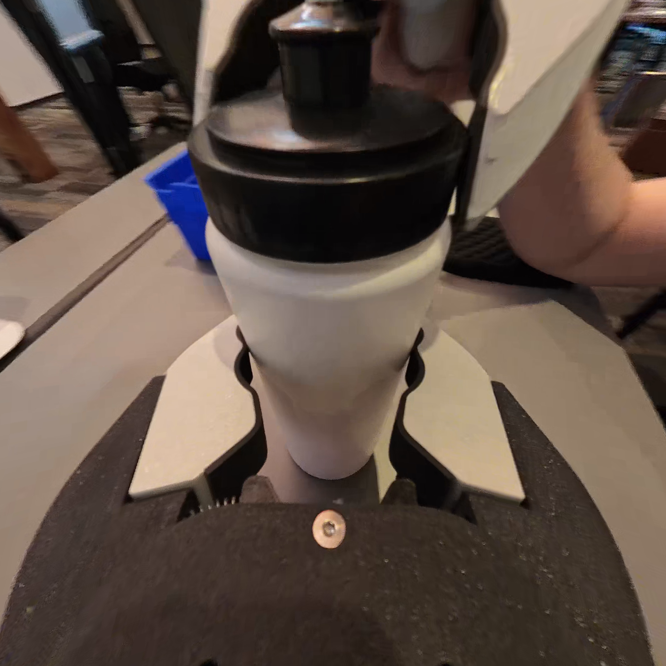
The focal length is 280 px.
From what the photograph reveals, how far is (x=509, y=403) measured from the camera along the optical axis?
81 millimetres

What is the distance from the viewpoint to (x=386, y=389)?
0.112 meters

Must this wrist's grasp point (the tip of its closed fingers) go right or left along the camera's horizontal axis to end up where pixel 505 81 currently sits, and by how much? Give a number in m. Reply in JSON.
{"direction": "right", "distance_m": 0.035}

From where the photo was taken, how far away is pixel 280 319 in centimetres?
7.4

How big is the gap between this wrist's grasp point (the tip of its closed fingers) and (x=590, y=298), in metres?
0.351

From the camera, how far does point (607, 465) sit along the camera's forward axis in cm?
20.9

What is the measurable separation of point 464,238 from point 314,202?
1.230 ft

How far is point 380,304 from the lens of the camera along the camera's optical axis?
7.0 centimetres

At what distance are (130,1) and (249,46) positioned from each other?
1275 mm

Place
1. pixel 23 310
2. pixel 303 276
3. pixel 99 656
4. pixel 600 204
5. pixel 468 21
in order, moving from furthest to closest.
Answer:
pixel 23 310, pixel 600 204, pixel 468 21, pixel 303 276, pixel 99 656

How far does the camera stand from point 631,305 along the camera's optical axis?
1288 mm

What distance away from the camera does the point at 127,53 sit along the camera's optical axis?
2.267 m

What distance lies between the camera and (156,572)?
0.044 metres

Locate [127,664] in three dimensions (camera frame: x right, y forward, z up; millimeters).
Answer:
(-26, 36, -43)

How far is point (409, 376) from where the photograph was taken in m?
0.106

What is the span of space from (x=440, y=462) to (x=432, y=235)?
0.054 m

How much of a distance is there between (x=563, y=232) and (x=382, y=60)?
24.0 cm

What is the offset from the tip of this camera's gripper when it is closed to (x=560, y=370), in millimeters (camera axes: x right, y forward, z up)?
(214, 117, -43)

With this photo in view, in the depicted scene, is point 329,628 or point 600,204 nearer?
point 329,628

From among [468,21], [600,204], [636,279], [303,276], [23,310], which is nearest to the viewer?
[303,276]

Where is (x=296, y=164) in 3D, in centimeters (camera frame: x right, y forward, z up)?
(-0.7, 5.2, 3.1)

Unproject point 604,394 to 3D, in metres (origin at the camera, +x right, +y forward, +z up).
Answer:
(0.239, 0.246, -0.054)

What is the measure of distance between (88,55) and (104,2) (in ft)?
2.713

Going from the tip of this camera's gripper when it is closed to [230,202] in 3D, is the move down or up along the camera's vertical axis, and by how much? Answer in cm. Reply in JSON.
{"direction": "up", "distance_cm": 1.9}

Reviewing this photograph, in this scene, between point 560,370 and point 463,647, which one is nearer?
point 463,647

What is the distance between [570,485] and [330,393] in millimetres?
66
